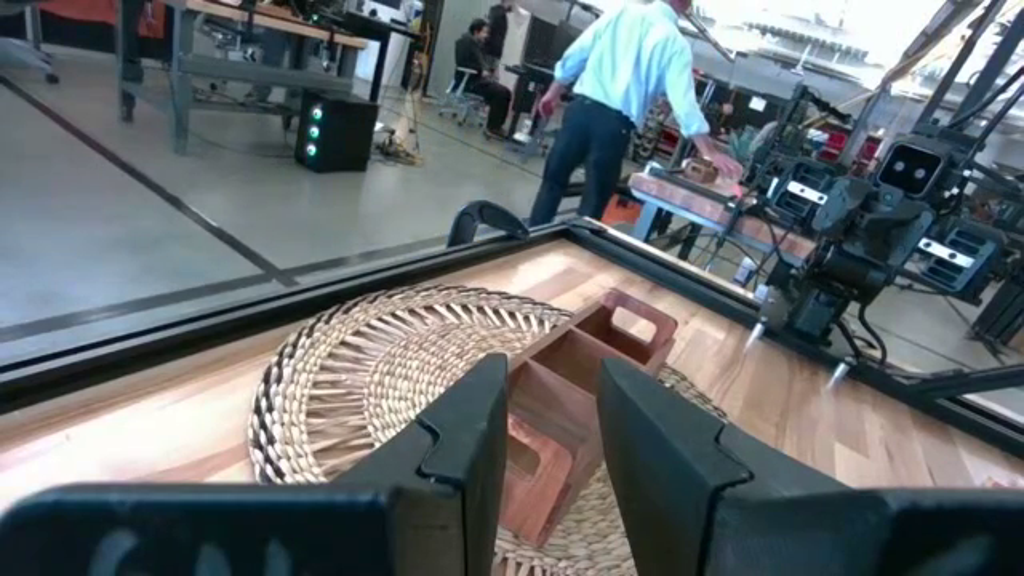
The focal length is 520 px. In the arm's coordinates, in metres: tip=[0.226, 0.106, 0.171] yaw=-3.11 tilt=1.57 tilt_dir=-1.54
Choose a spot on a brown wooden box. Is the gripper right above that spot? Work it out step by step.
Brown wooden box: pixel (556, 455)
Spot straight below the gripper: below the picture
Error right in the picture ~ 0.045 m
Error up in the picture ~ 0.132 m
Picture right, in the arm's axes = (cos(yaw), sin(yaw)) = (cos(-3.11), sin(-3.11)) = (-1.000, -0.032)
Picture up, in the arm's axes = (-sin(yaw), cos(yaw)) = (0.032, -1.000)
Move = error right * picture right + error up * picture up = 0.045 * (-1.000, -0.032) + 0.132 * (0.032, -1.000) = (-0.041, -0.133) m
New position = tip + move = (0.226, 0.106) + (-0.041, -0.133) = (0.185, -0.027) m
Length of the move = sqrt((-0.041)**2 + (-0.133)**2) = 0.139 m
Lined up (within 0.02 m)? 0.139 >= 0.02, so no
